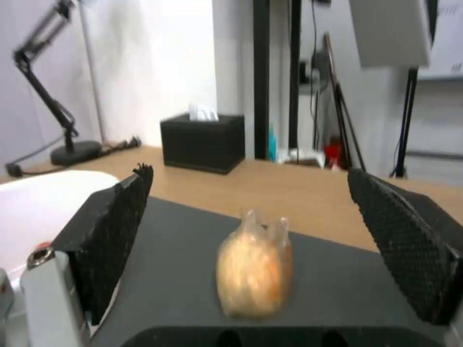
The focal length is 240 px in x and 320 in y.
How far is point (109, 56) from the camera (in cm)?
84.1
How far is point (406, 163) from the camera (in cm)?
239.8
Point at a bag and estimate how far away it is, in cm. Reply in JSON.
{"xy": [254, 259], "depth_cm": 24.3}
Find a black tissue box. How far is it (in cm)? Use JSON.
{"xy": [205, 146], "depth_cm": 59.7}
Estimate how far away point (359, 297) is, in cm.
26.7
